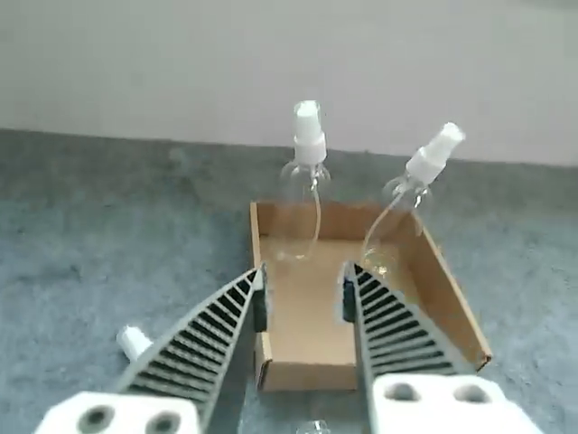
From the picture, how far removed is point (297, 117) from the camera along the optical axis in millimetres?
270

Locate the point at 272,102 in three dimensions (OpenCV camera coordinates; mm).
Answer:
(-19, -126, 452)

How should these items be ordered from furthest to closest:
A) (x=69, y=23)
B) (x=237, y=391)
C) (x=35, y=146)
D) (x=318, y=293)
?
1. (x=35, y=146)
2. (x=69, y=23)
3. (x=318, y=293)
4. (x=237, y=391)

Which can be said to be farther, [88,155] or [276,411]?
[88,155]

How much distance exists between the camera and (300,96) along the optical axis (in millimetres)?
452

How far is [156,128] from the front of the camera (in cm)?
45.1

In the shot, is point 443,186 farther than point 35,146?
Yes

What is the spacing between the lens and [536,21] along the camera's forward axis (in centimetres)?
44.0

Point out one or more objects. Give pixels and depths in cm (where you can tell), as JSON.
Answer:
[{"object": "upright bottle", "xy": [305, 195], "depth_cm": 30.9}, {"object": "leaning bottle", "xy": [405, 213]}]

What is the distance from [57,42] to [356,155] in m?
0.335

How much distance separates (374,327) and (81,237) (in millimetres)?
304

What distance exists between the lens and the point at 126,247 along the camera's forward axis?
336mm

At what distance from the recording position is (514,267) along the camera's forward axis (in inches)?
15.47

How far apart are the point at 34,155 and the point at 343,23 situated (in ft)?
1.091

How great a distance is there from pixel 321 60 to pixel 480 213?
0.240 metres

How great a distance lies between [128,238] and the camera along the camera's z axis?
34.4 cm

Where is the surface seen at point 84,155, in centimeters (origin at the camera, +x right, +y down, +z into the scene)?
(-20.8, -6.3, 41.7)

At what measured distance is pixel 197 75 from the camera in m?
0.422
